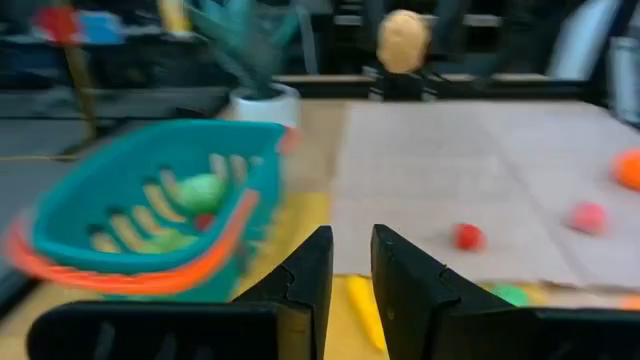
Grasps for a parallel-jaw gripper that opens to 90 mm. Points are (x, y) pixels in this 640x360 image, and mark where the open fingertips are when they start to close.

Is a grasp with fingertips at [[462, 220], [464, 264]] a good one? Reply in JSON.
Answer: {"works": true}

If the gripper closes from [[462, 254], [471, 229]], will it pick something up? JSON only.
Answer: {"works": true}

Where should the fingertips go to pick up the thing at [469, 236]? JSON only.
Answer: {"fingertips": [[449, 259], [482, 225]]}

